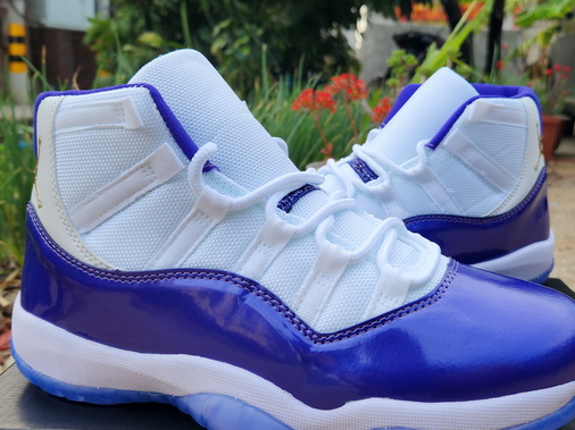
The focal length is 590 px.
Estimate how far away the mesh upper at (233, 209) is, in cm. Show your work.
Edges: (56, 92), (347, 328)
Physical size ≈ 18.0 cm
Size in pixels = √((347 − 56)² + (328 − 92)²) = 375 px
Depth = focal length × physical size / size in pixels = 590 × 18.0 / 375 = 28.3 cm
